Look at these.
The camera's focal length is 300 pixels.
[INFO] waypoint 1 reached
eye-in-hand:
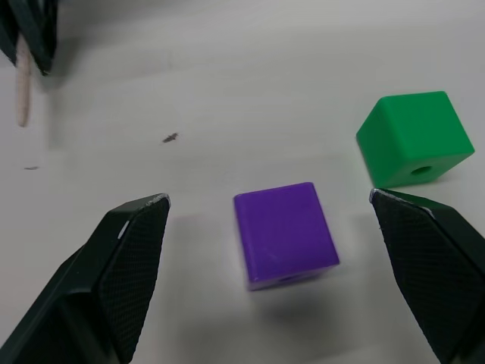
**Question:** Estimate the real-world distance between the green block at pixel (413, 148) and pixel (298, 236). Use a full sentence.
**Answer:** As the crow flies, the green block at pixel (413, 148) to pixel (298, 236) is 5.9 centimeters.

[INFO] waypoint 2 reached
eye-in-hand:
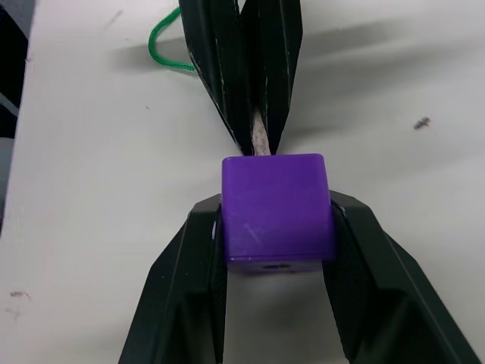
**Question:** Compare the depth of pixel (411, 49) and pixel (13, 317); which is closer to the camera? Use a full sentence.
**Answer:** Of pixel (411, 49) and pixel (13, 317), the lower depth value goes to pixel (13, 317).

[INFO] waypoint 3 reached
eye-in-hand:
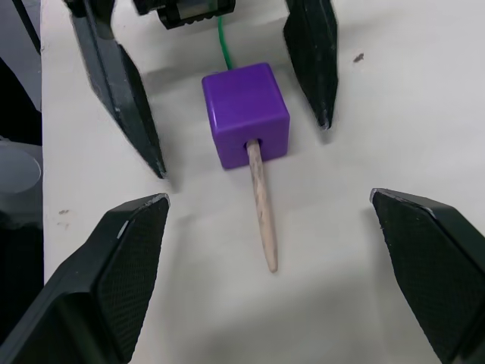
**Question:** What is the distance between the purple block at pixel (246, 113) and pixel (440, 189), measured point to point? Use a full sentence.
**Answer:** The estimated distance from pixel (440, 189) to the purple block at pixel (246, 113) is 7.9 centimeters.

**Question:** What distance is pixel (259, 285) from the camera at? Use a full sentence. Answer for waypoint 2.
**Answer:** The z-distance from the camera to pixel (259, 285) is 8.9 centimeters.

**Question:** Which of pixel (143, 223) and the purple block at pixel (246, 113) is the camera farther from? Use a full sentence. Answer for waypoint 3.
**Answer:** As for pixel (143, 223) and the purple block at pixel (246, 113), the farther away is the purple block at pixel (246, 113).

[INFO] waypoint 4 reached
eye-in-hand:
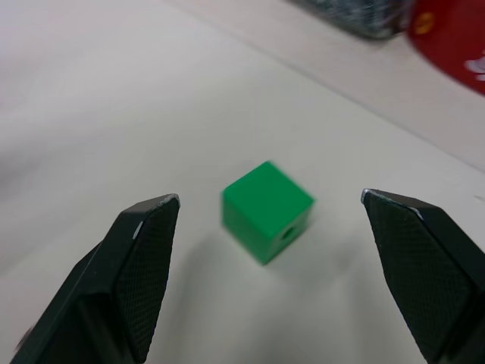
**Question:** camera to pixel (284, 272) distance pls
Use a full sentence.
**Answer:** In this image, the depth of pixel (284, 272) is roughly 14.0 centimeters.

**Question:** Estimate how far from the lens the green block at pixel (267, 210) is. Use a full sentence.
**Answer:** Relative to the camera, the green block at pixel (267, 210) sits at a depth of 12.6 centimeters.

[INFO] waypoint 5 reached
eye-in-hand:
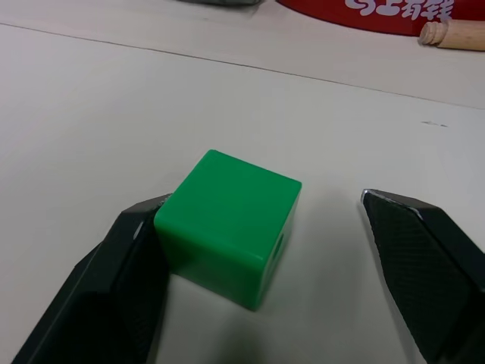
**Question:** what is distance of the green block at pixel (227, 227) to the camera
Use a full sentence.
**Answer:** The green block at pixel (227, 227) appears at a camera distance of 7.1 centimeters.

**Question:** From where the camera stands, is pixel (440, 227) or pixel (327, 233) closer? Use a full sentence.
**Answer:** Between pixel (327, 233) and pixel (440, 227), the nearer to the camera turns out to be pixel (440, 227).

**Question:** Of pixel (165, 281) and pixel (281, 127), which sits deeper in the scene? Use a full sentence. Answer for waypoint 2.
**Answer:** Ranking pixel (165, 281) and pixel (281, 127) by depth, the farther comes out as pixel (281, 127).

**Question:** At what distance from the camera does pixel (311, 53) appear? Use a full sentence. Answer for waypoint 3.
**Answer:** Pixel (311, 53) is at a depth of 11.3 centimeters.

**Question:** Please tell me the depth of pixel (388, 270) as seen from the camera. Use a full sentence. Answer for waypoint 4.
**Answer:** In camera coordinates, pixel (388, 270) has a depth of 8.9 centimeters.

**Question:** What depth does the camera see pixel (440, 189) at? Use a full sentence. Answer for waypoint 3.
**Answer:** Relative to the camera, pixel (440, 189) sits at a depth of 11.2 centimeters.

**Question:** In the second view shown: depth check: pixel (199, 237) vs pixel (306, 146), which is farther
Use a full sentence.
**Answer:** Of pixel (199, 237) and pixel (306, 146), the one sitting further away is pixel (306, 146).

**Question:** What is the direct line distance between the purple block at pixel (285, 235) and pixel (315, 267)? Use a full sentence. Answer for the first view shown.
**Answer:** The distance separating the purple block at pixel (285, 235) and pixel (315, 267) is roughly 1.4 centimeters.

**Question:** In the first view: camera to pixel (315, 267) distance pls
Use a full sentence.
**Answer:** The camera is separated from pixel (315, 267) by 9.5 centimeters.

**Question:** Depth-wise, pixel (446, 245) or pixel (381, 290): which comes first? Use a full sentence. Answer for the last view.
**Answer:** Of pixel (446, 245) and pixel (381, 290), the camera is closer to pixel (446, 245).

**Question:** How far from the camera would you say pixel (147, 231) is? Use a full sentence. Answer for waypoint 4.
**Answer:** The camera sees pixel (147, 231) at a depth of 7.2 centimeters.

